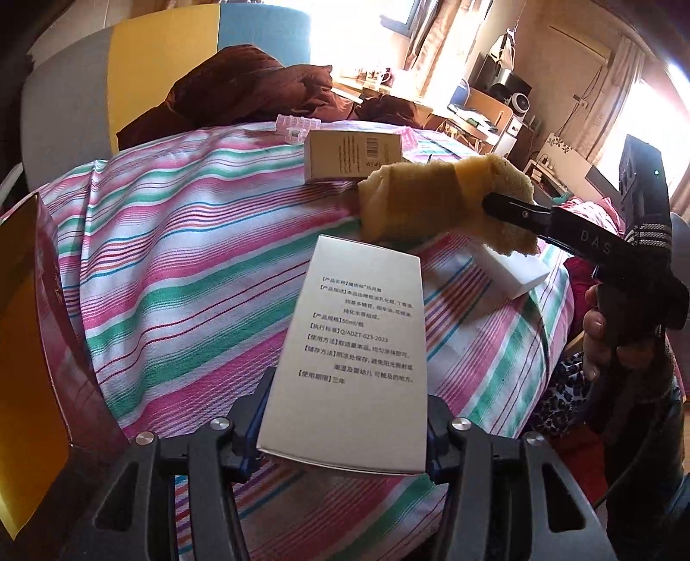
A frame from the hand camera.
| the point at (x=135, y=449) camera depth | 0.054 m |
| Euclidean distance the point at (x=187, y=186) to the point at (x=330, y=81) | 0.366 m |
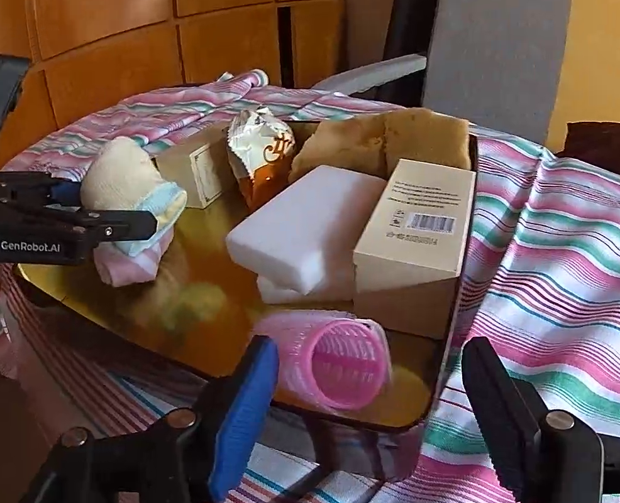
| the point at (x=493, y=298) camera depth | 0.208 m |
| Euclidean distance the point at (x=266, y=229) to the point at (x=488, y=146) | 0.291 m |
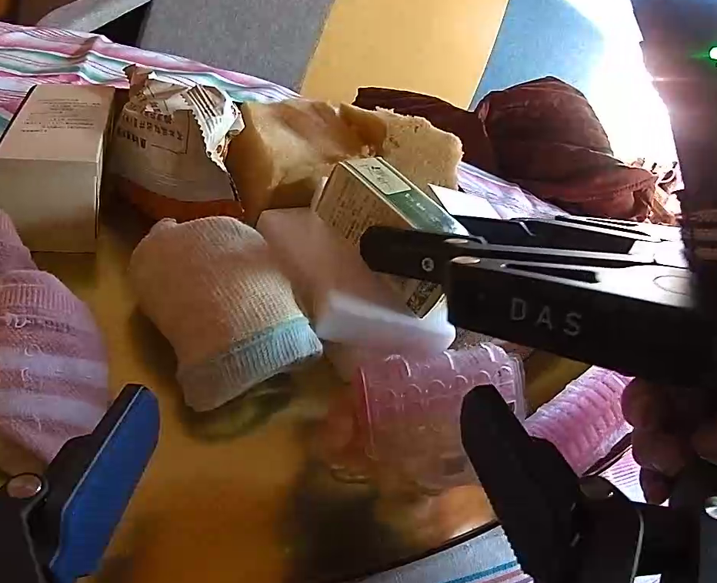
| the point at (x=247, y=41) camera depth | 0.868 m |
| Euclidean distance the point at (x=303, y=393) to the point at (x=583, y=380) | 0.125 m |
